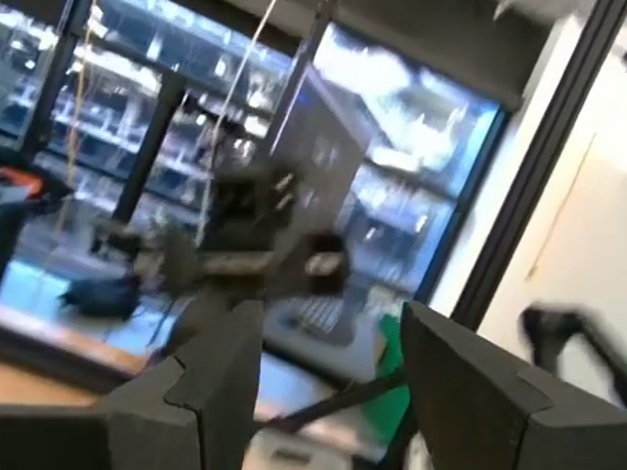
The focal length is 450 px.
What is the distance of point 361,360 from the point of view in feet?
3.69

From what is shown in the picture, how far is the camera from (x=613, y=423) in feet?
0.15

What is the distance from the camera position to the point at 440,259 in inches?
143.13

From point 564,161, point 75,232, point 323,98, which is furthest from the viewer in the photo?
point 75,232

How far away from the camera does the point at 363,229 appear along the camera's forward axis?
3.58 m

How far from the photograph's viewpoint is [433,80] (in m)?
3.54

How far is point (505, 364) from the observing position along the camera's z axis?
0.07 m

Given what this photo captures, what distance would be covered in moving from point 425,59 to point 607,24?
9.617 feet

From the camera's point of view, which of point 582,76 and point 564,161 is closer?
point 582,76

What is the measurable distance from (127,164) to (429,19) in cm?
248.6

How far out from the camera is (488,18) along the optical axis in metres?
3.41

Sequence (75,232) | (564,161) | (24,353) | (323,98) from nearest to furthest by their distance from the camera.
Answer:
(24,353)
(323,98)
(564,161)
(75,232)

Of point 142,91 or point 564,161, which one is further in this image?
point 142,91

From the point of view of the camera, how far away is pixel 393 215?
3612 mm

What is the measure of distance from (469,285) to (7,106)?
11.762 feet

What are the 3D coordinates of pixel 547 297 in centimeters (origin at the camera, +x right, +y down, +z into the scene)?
(151.6, 40.4, 294.5)

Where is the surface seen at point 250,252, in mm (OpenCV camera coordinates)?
(-55, 16, 384)

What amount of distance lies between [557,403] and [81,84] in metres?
3.73

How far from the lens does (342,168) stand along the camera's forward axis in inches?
51.52

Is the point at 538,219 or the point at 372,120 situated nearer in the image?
the point at 538,219

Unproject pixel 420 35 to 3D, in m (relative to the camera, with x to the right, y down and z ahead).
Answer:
(0.790, -1.477, 3.356)

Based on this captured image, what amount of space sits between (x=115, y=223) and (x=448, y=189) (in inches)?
118.80

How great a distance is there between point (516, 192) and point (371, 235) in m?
2.93
